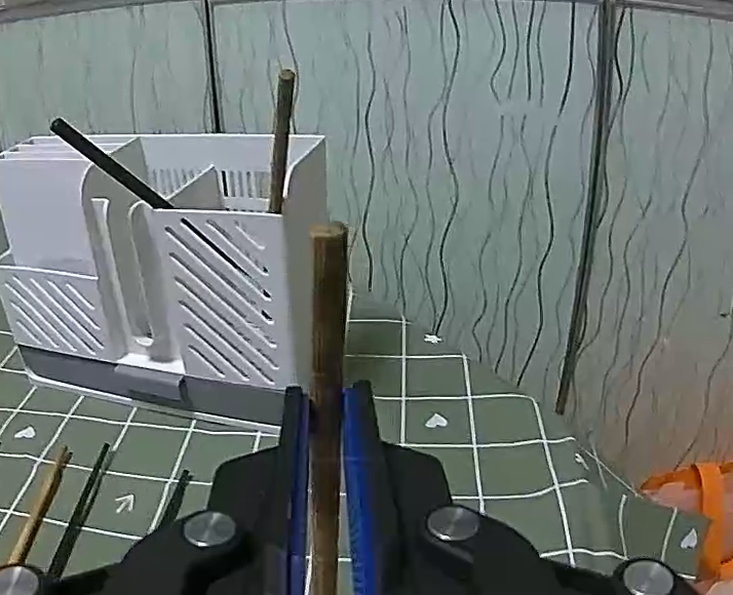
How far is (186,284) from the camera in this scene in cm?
37.2

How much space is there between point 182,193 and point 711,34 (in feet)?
1.631

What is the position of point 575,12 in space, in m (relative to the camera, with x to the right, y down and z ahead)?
(0.209, -0.273, 0.548)

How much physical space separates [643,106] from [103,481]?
567 mm

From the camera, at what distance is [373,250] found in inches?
29.71

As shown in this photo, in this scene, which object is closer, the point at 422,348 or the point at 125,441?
the point at 125,441

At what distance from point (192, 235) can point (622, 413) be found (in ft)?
1.925

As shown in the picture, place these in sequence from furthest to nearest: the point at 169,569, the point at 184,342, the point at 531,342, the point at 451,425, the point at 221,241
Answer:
the point at 531,342 → the point at 451,425 → the point at 184,342 → the point at 221,241 → the point at 169,569

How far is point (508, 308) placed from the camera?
72.9cm

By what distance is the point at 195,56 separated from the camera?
707mm

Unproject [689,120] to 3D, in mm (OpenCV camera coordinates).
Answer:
(320, -167, 544)

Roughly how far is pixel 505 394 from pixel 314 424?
358 millimetres

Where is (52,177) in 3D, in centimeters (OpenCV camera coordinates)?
(-21.0, -7.9, 38.2)

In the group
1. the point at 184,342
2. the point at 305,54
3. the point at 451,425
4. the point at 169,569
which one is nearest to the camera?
the point at 169,569

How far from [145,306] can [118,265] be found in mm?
33

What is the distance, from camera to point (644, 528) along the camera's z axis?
1.163ft

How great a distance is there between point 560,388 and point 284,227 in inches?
20.58

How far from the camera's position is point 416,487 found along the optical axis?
96 millimetres

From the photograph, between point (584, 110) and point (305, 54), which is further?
point (305, 54)

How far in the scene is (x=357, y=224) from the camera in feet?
2.444

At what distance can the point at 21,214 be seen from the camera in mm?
403

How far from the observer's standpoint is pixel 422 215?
2.337 ft

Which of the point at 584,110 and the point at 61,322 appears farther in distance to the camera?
the point at 584,110
